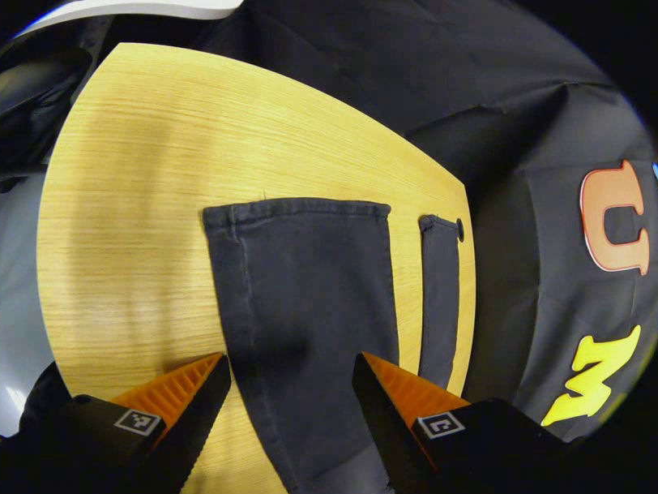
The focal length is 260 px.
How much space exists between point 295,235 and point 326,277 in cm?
4.6

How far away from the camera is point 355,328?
8.61 inches

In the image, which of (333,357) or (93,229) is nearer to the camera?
(93,229)

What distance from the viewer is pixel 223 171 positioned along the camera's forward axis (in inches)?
5.75

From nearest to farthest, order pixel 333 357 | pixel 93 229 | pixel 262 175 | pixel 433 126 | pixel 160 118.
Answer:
pixel 93 229 < pixel 160 118 < pixel 262 175 < pixel 333 357 < pixel 433 126

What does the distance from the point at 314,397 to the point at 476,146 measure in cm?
80.3

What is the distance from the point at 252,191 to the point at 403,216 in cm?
21.2

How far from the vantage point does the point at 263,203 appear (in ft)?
0.537

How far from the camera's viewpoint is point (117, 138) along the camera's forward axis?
9.4cm

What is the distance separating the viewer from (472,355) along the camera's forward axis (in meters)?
0.643

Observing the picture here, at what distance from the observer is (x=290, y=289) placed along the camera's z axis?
0.563 ft

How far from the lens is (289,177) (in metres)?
0.187

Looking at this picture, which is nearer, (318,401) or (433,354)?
(318,401)

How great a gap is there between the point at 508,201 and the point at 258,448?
0.781m

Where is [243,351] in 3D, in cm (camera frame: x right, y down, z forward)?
(-5.2, 7.4, 14.3)

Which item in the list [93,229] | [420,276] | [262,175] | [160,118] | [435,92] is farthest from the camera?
[435,92]

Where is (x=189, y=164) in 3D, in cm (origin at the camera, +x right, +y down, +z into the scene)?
(-8.0, -5.7, 12.9)

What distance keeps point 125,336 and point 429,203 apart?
0.424 metres

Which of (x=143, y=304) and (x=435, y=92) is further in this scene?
(x=435, y=92)

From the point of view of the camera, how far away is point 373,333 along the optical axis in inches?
9.46

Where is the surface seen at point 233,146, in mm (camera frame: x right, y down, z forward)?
(-61, -77, 152)

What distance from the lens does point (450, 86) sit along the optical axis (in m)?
0.521

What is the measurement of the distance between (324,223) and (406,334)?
212mm
